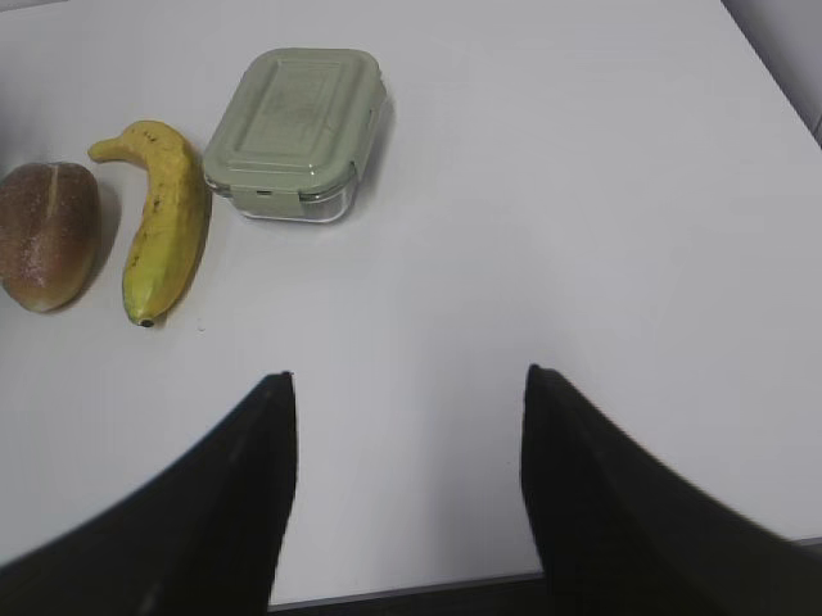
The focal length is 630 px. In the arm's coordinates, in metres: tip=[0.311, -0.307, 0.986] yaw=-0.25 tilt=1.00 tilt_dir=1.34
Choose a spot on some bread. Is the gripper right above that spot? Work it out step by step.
Bread: at (49, 202)
Where the gripper would land: (412, 586)
Offset right in the image ≈ -0.230 m
Offset up in the image ≈ 0.226 m
Image right, in the arm's axes = (cos(yaw), sin(yaw)) = (cos(-0.25), sin(-0.25)) = (0.969, -0.247)
Image up, in the arm's axes = (-sin(yaw), cos(yaw)) = (0.247, 0.969)
Move = offset right × image right + offset up × image up = -0.230 × (0.969, -0.247) + 0.226 × (0.247, 0.969) = (-0.167, 0.276) m
Goal = tip + move = (0.311, -0.307) + (-0.167, 0.276) = (0.144, -0.031) m
Distance to move = √((-0.167)² + 0.276²) = 0.323 m
Lined up (within 0.02 m)? 0.323 ≥ 0.02, so no
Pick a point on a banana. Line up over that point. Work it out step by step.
Banana: at (161, 263)
Where the gripper would land: (412, 586)
Offset right in the image ≈ -0.156 m
Offset up in the image ≈ 0.188 m
Image right, in the arm's axes = (cos(yaw), sin(yaw)) = (cos(-0.25), sin(-0.25)) = (0.969, -0.247)
Image up, in the arm's axes = (-sin(yaw), cos(yaw)) = (0.247, 0.969)
Move = offset right × image right + offset up × image up = -0.156 × (0.969, -0.247) + 0.188 × (0.247, 0.969) = (-0.105, 0.221) m
Goal = tip + move = (0.311, -0.307) + (-0.105, 0.221) = (0.206, -0.086) m
Distance to move = √((-0.105)² + 0.221²) = 0.245 m
Lined up already (within 0.02 m)? 0.245 ≥ 0.02, so no
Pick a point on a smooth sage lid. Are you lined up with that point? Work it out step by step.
Smooth sage lid: at (292, 134)
Where the gripper would land: (412, 586)
Offset right in the image ≈ -0.076 m
Offset up in the image ≈ 0.268 m
Image right, in the arm's axes = (cos(yaw), sin(yaw)) = (cos(-0.25), sin(-0.25)) = (0.969, -0.247)
Image up, in the arm's axes = (-sin(yaw), cos(yaw)) = (0.247, 0.969)
Move = offset right × image right + offset up × image up = -0.076 × (0.969, -0.247) + 0.268 × (0.247, 0.969) = (-0.007, 0.278) m
Goal = tip + move = (0.311, -0.307) + (-0.007, 0.278) = (0.304, -0.029) m
Distance to move = √((-0.007)² + 0.278²) = 0.278 m
Lined up (within 0.02 m)? 0.278 ≥ 0.02, so no
